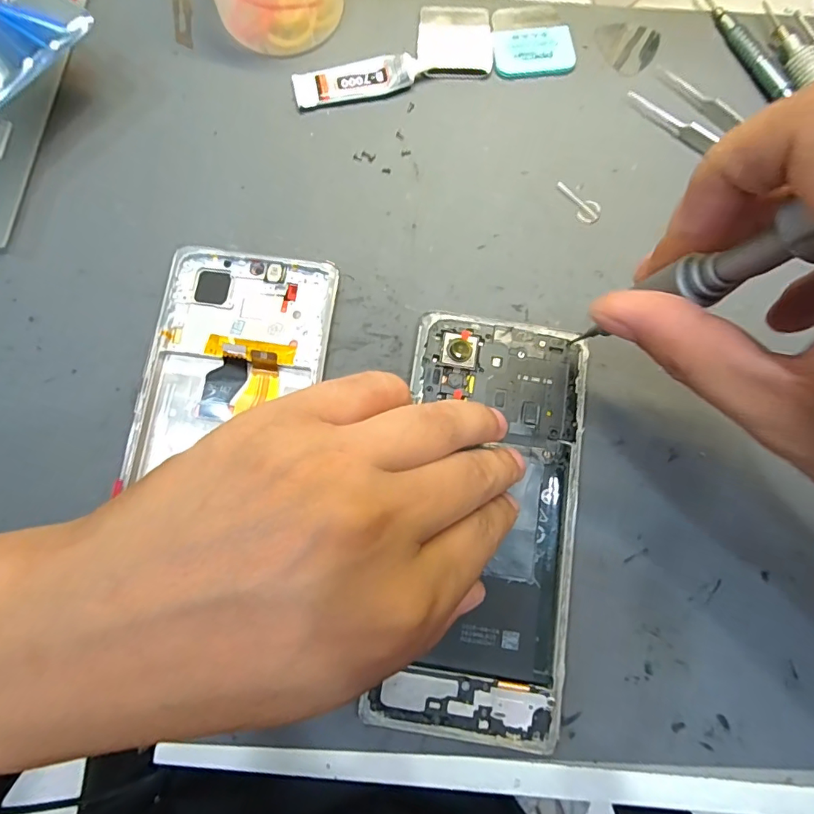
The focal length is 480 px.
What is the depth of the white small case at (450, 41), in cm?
23.7
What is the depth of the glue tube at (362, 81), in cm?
22.8
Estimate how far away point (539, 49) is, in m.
0.23
